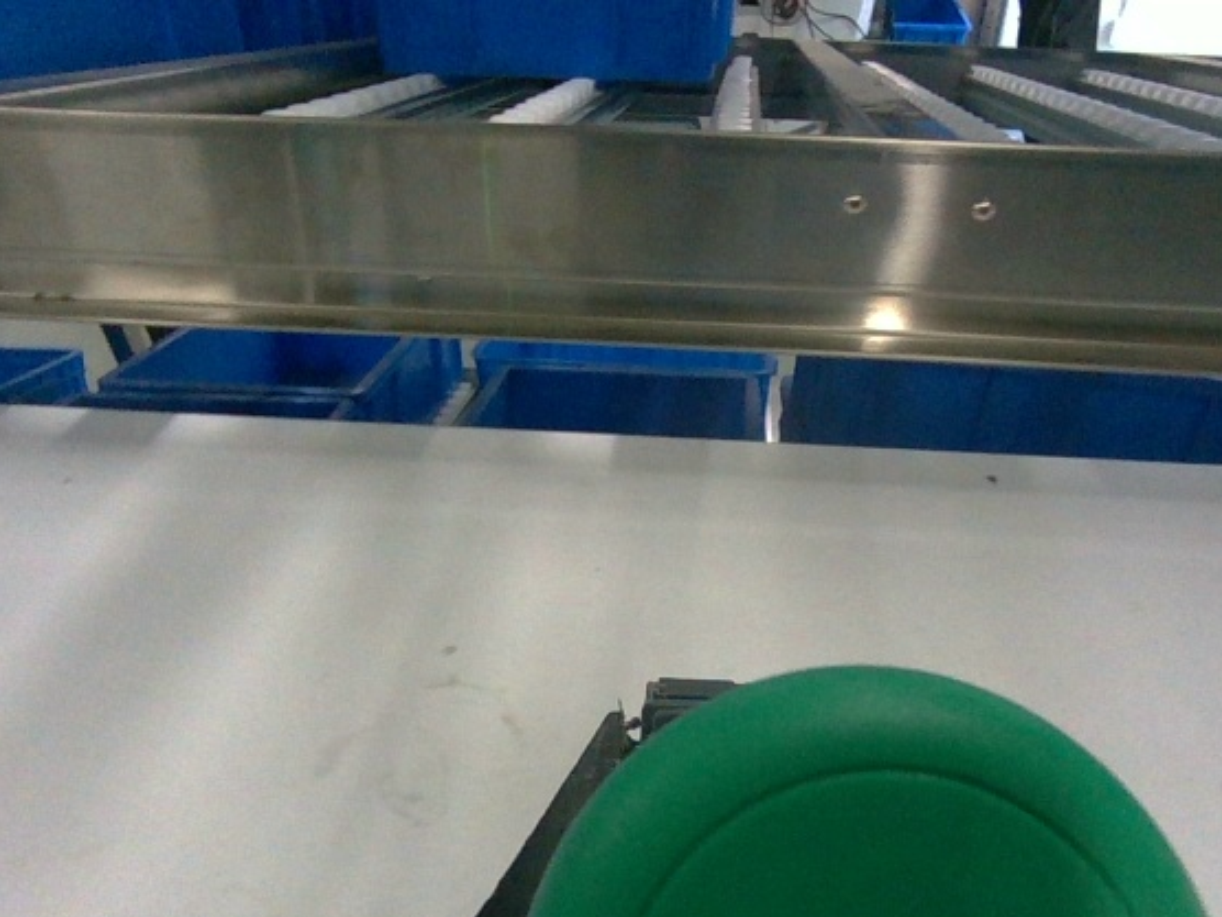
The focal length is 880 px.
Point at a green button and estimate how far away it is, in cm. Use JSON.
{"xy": [875, 882], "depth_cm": 6.4}
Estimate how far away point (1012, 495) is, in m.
0.483
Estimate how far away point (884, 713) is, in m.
0.070
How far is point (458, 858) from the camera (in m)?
0.312
